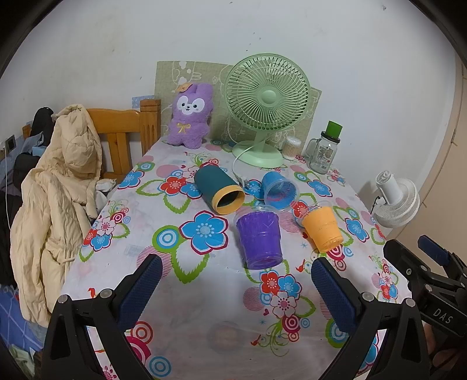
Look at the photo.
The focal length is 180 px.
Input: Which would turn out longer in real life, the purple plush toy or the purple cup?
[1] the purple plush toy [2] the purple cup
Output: 1
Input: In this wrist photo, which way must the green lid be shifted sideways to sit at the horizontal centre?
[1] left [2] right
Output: 1
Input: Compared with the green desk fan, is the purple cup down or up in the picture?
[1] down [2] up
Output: 1
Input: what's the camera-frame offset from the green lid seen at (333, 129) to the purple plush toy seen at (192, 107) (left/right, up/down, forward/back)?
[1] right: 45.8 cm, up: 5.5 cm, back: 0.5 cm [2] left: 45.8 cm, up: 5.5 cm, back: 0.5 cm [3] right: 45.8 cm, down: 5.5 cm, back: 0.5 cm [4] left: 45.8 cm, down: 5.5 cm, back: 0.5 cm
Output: 2
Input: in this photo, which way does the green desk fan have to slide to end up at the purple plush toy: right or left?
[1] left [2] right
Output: 1
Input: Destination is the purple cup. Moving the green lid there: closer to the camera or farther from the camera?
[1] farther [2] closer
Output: 2
